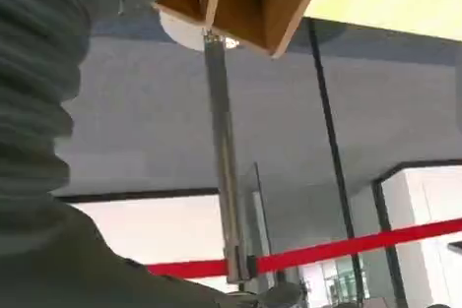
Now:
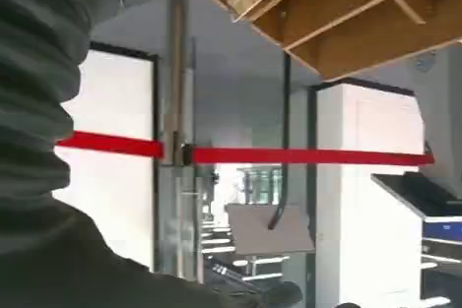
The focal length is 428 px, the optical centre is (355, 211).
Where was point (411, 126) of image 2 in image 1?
out of view
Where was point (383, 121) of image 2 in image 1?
[453, 194]
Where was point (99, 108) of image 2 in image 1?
[184, 245]
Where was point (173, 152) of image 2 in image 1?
[238, 264]
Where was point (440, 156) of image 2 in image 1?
out of view
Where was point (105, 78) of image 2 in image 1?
[186, 217]
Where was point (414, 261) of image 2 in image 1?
out of view
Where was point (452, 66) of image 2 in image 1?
out of view
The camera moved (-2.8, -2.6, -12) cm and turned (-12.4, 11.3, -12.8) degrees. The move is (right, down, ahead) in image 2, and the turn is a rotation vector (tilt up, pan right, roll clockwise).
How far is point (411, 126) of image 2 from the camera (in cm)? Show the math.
Match in image 1: out of view, so can't triangulate
Depth by eye ≈ 383.1 cm
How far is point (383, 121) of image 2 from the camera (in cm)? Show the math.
Match in image 1: (453, 194)
Lens distortion: small
With the camera's turn undone = (453, 194) rotated by (12.4, -11.3, 12.8) degrees = (380, 114)
Parallax in y = 114 - 121 = -7 px, too small to triangulate
Depth by eye ≈ 366.2 cm
